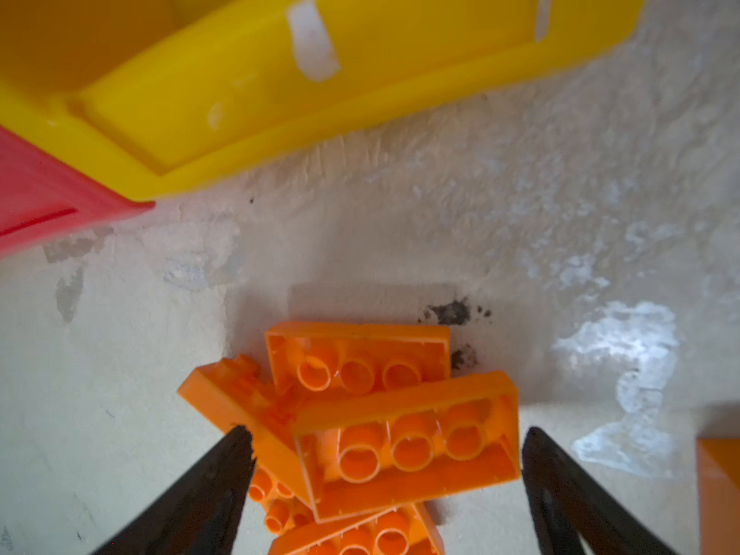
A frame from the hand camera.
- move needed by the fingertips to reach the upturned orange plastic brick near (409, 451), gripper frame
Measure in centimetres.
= 0.8 to the right, 0.0 up, 0.0 back
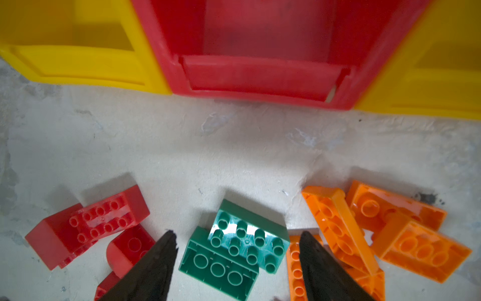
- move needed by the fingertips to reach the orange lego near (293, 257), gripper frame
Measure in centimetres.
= 5.1 to the right, 5.9 down, 3.0 forward
